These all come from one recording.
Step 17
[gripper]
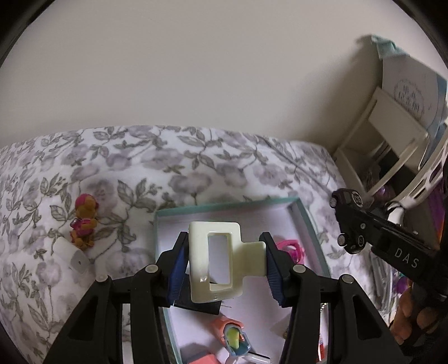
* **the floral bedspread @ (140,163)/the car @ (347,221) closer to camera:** the car
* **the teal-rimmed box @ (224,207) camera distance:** 9.5 in
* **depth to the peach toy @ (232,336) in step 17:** 4.4 in
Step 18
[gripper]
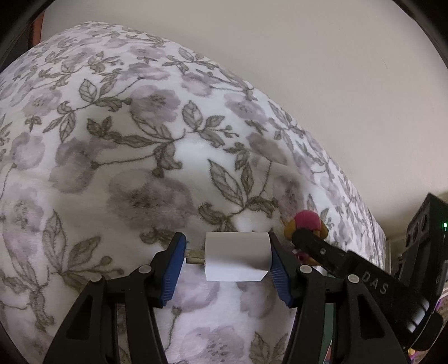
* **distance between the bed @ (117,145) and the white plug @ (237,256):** 5.5 in
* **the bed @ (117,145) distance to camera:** 5.3 in
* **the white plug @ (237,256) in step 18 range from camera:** 3.8 in
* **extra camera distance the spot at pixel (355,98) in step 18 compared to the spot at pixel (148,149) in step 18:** 3.0 in
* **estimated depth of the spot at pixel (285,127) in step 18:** 10.9 in
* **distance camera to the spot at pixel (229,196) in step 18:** 6.7 in
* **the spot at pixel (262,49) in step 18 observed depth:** 9.2 in
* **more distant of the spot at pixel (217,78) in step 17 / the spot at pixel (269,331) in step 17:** the spot at pixel (217,78) in step 17
